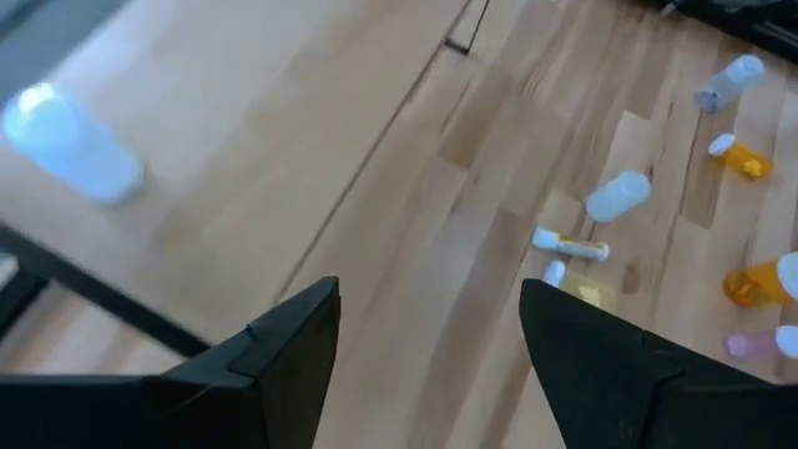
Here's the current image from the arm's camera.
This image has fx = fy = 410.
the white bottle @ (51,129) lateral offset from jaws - 16cm to the left
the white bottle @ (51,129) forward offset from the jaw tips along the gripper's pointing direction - 8cm
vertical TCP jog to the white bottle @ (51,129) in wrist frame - 4cm up
